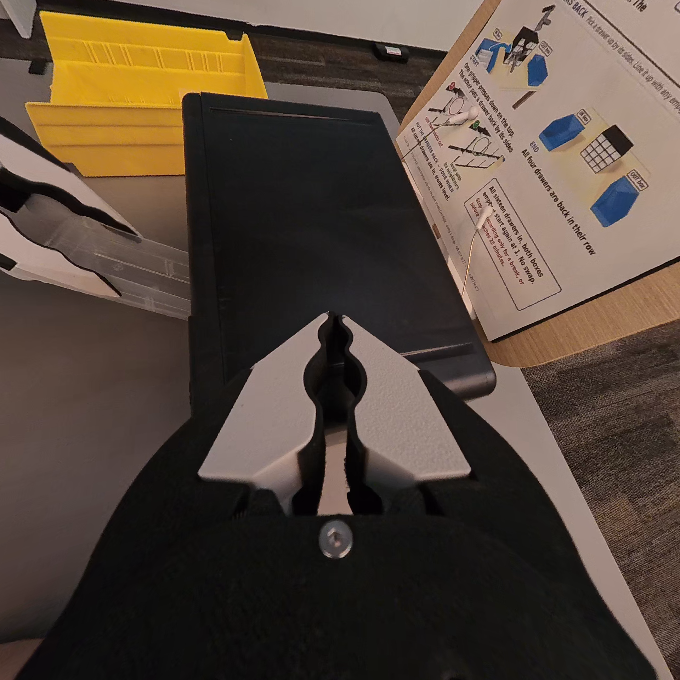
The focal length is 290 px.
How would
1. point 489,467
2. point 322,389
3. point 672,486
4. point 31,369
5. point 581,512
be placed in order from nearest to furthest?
point 489,467 → point 322,389 → point 31,369 → point 581,512 → point 672,486

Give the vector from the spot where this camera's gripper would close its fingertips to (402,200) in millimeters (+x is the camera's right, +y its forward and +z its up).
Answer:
(48, 58, 90)

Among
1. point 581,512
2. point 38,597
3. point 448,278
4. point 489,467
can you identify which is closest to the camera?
point 489,467

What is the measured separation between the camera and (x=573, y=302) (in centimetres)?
21.6

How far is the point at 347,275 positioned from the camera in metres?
0.171

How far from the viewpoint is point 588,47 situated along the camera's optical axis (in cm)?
20.9

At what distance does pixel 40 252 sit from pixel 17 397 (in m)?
0.193

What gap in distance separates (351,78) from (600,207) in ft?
8.693

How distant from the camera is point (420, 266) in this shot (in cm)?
18.7

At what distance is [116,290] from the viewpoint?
24.3 centimetres

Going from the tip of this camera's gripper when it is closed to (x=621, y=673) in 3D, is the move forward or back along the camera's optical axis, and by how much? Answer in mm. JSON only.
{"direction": "back", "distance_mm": 114}

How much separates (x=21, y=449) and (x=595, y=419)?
1.775 meters

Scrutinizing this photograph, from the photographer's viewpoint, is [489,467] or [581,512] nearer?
[489,467]

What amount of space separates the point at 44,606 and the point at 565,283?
0.499m

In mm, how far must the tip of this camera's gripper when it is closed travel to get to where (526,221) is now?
204

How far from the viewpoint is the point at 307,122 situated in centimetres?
22.7

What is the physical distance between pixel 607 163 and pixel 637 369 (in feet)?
6.018

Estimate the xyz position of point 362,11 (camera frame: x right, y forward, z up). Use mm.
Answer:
(166, 2142, 2464)

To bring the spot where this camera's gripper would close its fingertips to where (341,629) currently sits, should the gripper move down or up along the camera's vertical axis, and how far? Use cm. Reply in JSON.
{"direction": "down", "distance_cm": 5.4}

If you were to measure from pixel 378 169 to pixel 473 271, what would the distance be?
0.438 feet

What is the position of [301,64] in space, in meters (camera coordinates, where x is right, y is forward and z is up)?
(-0.274, 2.053, 1.979)

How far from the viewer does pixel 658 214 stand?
18.1 centimetres

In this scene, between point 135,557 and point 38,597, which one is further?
point 38,597

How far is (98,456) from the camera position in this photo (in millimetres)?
287

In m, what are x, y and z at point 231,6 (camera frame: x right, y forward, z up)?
(-0.740, 1.952, 2.284)

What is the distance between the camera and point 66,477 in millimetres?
275
